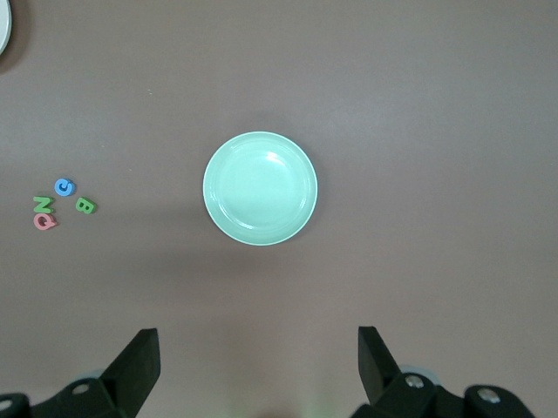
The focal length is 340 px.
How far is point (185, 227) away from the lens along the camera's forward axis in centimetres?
62.3

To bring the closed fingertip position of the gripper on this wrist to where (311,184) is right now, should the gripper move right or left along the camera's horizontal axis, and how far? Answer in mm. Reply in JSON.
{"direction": "right", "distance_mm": 64}

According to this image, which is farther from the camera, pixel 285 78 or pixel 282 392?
pixel 282 392

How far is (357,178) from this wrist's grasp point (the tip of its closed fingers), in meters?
0.475

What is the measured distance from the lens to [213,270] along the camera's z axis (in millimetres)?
635

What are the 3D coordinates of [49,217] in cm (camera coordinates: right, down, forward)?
(-43.0, 1.3, 62.1)

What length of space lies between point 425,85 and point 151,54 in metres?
0.473

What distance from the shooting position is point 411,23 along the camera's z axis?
0.555 metres

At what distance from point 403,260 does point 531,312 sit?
0.869 feet

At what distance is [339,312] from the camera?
640 millimetres

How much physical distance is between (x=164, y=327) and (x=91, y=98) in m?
0.445

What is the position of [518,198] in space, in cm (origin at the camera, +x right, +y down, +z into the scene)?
(42.3, -2.0, 59.5)

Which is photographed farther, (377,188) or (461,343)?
(461,343)

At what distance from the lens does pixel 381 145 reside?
58.9 cm

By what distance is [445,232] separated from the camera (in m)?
0.609

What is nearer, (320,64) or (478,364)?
(320,64)

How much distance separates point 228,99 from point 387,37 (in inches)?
11.30

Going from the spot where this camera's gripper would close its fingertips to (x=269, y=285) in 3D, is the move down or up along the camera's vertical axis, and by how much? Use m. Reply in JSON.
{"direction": "down", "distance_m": 0.081}

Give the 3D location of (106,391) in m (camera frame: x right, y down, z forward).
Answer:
(-0.056, 0.059, 0.108)

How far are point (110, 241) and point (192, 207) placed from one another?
172 mm

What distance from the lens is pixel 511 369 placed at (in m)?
0.648

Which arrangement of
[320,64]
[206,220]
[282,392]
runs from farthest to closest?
[282,392], [206,220], [320,64]

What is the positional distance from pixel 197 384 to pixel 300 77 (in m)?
0.619

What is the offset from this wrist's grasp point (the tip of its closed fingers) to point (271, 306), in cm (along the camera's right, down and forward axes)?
(-0.7, 12.3, 47.9)

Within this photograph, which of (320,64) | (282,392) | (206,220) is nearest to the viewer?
(320,64)

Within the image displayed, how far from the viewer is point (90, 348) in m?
0.668

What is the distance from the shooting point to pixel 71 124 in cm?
59.9
